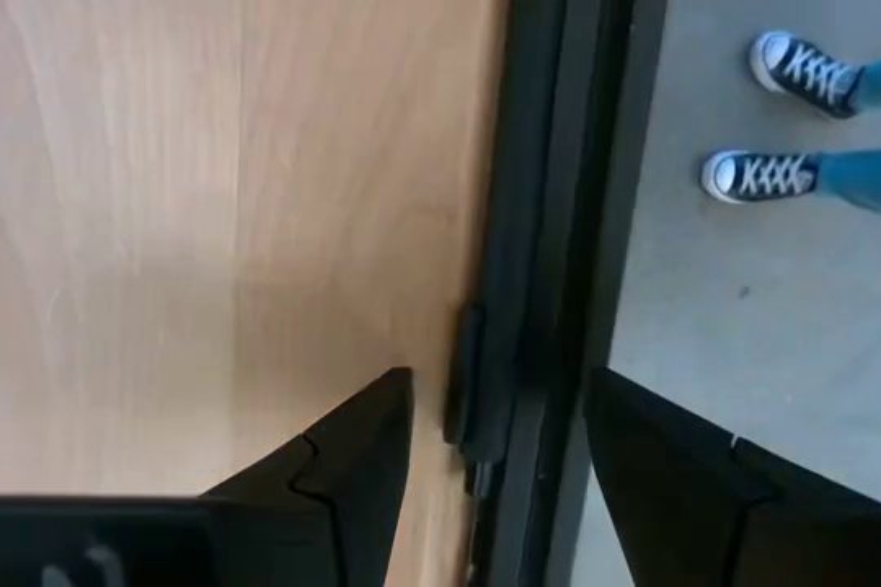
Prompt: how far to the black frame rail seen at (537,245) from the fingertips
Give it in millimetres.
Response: I estimate 32 mm.

